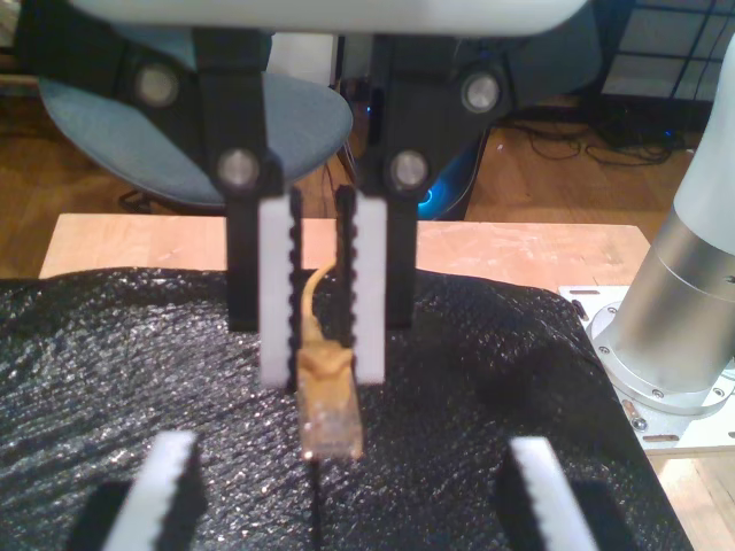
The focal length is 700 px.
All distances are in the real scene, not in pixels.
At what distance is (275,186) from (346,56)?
2205 mm

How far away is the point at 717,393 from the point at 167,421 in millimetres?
460

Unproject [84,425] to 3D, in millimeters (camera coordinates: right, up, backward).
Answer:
(-172, -88, -428)

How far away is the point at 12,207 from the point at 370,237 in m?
2.134

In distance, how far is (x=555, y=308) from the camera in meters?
0.566

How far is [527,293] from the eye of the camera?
0.574 metres

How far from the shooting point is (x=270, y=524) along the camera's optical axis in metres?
0.395

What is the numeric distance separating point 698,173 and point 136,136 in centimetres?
104.0

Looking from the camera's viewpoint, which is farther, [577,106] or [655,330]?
[577,106]

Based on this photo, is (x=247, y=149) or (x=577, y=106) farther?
(x=577, y=106)

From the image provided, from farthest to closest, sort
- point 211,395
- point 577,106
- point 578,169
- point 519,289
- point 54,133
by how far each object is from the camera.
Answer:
point 577,106, point 578,169, point 54,133, point 519,289, point 211,395

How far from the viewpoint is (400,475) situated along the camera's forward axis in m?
0.428

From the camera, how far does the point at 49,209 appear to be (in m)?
2.021

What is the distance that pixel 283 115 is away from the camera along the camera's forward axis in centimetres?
144.9

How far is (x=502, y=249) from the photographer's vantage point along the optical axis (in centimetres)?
76.2

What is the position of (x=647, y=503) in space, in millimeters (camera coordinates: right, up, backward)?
(174, -139, -441)

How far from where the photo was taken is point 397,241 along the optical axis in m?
0.140

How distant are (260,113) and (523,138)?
9.006 ft

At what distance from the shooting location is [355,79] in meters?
2.151

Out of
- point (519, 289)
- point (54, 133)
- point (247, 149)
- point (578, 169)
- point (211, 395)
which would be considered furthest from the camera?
point (578, 169)

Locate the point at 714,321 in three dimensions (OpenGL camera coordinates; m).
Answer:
(0.268, -0.032, -0.548)

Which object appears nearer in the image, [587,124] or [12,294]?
[12,294]
